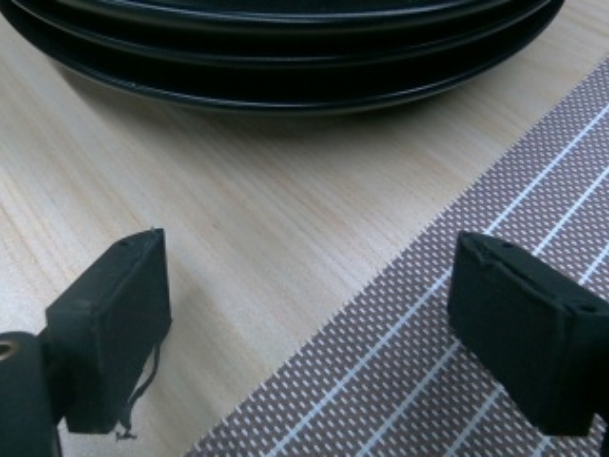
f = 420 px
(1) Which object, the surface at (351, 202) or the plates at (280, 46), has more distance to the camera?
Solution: The surface at (351, 202)
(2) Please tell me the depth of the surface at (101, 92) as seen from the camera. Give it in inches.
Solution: Approximately 5.5 inches
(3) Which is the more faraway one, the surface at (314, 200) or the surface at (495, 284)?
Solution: The surface at (314, 200)
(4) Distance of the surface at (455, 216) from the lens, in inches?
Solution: Approximately 4.8 inches
